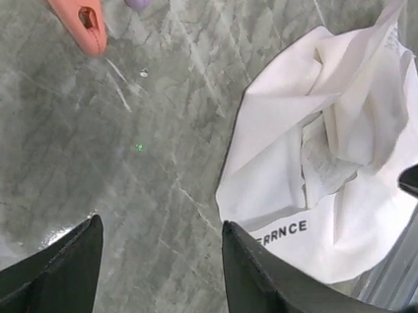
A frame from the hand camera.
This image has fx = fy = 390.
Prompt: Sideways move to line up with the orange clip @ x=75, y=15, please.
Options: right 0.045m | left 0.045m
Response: left 0.045m

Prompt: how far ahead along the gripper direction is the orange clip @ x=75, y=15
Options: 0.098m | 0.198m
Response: 0.098m

